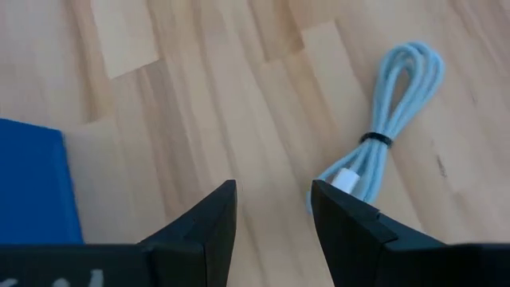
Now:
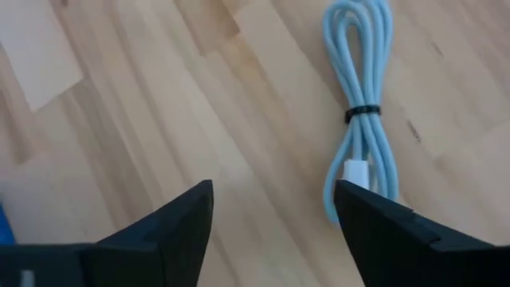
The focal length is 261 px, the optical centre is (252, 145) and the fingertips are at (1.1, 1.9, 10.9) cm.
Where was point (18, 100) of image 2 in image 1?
[98, 66]
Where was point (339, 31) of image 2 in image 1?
[392, 71]
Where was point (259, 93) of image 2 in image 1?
[310, 106]
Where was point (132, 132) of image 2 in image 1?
[193, 117]
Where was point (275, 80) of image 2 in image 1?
[327, 98]
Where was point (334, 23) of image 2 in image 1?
[392, 62]
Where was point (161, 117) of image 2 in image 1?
[220, 109]
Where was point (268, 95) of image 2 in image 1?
[318, 109]
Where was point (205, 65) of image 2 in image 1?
[268, 71]
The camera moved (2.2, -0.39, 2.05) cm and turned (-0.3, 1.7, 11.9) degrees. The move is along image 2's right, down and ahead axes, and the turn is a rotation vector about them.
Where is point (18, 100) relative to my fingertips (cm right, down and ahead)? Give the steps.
In image 1: (98, 66)
Lens distortion: small
Corrected for the turn = (98, 66) rotated by (0.3, -1.7, -11.9) degrees = (74, 98)
Shift in x = 74 - 18 = 56 px
Pixels from centre = 74 - 252 = -178 px
Depth = (focal length × move right - pixels from centre × move ahead) / shift = (261 × 2.2 - (-178) × 2.05) / 56 = (574.2 - (-364.9)) / 56 = 939.1 / 56 = 16.8 cm
Right of the camera ≈ -15.3 cm
Down from the camera ≈ -3.0 cm
From the fingertips = (right, down, depth) - fingertips = (-15.3, -3.0, 16.8) - (1.1, 1.9, 10.9) = (-16.4, -4.9, 5.9) cm
Between the fingers? no
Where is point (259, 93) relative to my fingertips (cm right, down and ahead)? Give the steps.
In image 1: (310, 106)
Lens distortion: small
Corrected for the turn = (310, 106) rotated by (0.3, -1.7, -11.9) degrees = (293, 95)
Shift in x = 293 - 259 = 34 px
Pixels from centre = 293 - 252 = 41 px
Depth = (focal length × move right - pixels from centre × move ahead) / shift = (261 × 2.2 - 41 × 2.05) / 34 = (574.2 - 84.05) / 34 = 490.15 / 34 = 14.4 cm
Right of the camera = (x - centre x) × depth / focal length = (259 - 252) × 14.4 / 261 = 0.4 cm
Down from the camera = (y - centre y) × depth / focal length = (93 - 145) × 14.4 / 261 = -2.9 cm
From the fingertips = (right, down, depth) - fingertips = (0.4, -2.9, 14.4) - (1.1, 1.9, 10.9) = (-0.7, -4.8, 3.5) cm
Between the fingers? no
